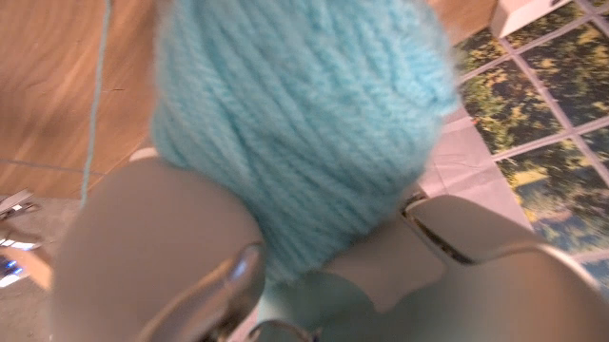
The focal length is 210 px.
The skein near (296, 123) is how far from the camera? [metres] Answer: 0.062
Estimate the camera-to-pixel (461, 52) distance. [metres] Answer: 0.517
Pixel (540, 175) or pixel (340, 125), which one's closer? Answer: pixel (340, 125)
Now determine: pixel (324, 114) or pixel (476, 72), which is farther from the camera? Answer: pixel (476, 72)
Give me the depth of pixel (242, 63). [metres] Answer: 0.061
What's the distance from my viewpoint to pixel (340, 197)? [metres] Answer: 0.066
